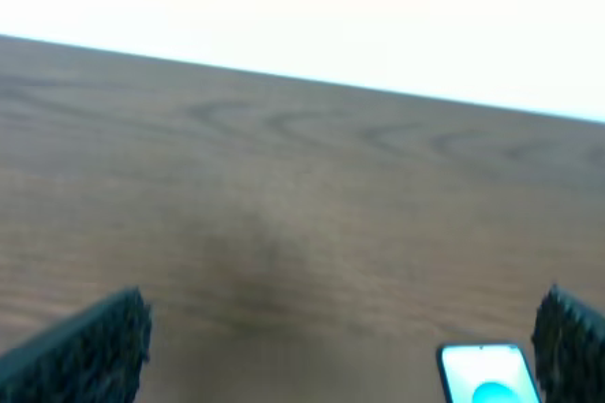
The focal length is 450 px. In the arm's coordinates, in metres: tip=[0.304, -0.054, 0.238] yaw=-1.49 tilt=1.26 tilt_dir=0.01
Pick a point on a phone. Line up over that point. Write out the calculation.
Phone: at (484, 369)
Where the gripper would land: below the picture
Offset right in the picture ≈ 0.170 m
Offset up in the picture ≈ 0.088 m
Picture right, in the arm's axes = (cos(yaw), sin(yaw)) = (cos(-1.49), sin(-1.49)) = (0.081, -0.997)
Picture up, in the arm's axes = (-sin(yaw), cos(yaw)) = (0.997, 0.081)
Move = offset right * picture right + offset up * picture up = 0.170 * (0.081, -0.997) + 0.088 * (0.997, 0.081) = (0.102, -0.162) m
Target = tip + move = (0.304, -0.054) + (0.102, -0.162) = (0.406, -0.216) m
Length of the move = sqrt(0.102^2 + (-0.162)^2) = 0.191 m
Lined up to begin with (within 0.02 m)? 0.191 >= 0.02, so no
